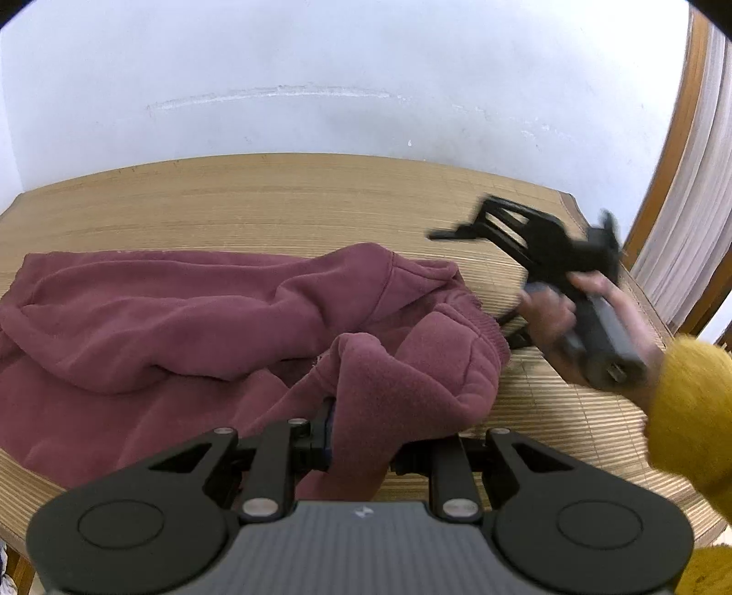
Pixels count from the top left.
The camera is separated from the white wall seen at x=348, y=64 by fifty-nine centimetres.
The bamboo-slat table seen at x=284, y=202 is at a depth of fifty-four centimetres.
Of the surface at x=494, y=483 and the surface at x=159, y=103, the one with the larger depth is the surface at x=159, y=103.
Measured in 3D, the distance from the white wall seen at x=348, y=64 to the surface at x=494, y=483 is seventy-nine centimetres.
